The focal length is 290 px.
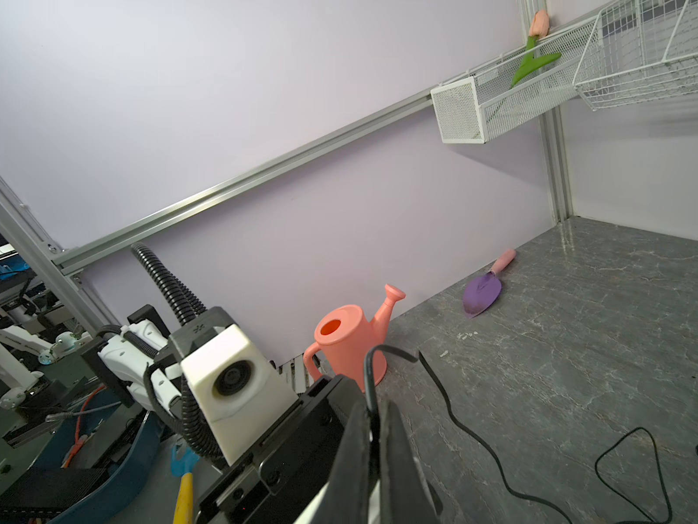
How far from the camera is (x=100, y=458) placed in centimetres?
64.4

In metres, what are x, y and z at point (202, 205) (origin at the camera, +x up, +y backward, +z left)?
(0.098, -0.554, 0.263)

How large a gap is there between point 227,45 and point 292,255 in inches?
14.40

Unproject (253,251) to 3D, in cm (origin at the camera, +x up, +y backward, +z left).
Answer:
(2.2, -61.4, 19.0)

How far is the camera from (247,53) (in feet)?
1.691

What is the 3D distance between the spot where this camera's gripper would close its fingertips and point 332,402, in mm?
103

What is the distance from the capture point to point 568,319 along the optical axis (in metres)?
0.458

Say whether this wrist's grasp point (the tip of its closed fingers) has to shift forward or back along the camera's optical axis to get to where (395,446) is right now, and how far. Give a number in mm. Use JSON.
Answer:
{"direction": "back", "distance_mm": 23}

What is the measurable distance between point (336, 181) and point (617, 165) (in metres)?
0.590

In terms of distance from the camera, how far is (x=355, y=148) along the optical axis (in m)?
0.595

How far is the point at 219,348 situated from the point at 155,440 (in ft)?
2.108

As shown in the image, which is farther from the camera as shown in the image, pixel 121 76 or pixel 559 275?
pixel 559 275

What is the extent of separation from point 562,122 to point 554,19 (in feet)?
0.655

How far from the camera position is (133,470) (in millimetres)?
560

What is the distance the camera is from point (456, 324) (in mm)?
567

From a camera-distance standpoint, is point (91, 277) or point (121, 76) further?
point (91, 277)

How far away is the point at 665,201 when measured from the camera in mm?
508

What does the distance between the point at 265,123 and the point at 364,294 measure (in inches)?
15.36

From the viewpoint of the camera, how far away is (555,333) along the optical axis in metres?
0.447

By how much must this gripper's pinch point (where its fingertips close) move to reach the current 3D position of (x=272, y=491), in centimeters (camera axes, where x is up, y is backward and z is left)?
(-7.4, -7.9, 4.9)

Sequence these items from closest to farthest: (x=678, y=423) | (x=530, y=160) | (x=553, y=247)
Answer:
(x=678, y=423)
(x=553, y=247)
(x=530, y=160)

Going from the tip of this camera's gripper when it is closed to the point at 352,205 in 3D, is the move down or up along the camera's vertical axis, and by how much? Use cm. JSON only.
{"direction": "up", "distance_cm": 16.2}

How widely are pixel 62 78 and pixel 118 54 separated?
0.089m

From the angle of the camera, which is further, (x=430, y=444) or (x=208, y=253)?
(x=208, y=253)

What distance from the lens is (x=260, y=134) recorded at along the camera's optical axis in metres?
0.556

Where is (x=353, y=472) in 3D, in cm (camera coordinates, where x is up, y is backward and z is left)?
(-4.4, -6.7, -0.1)

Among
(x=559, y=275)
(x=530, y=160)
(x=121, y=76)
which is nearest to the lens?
(x=121, y=76)
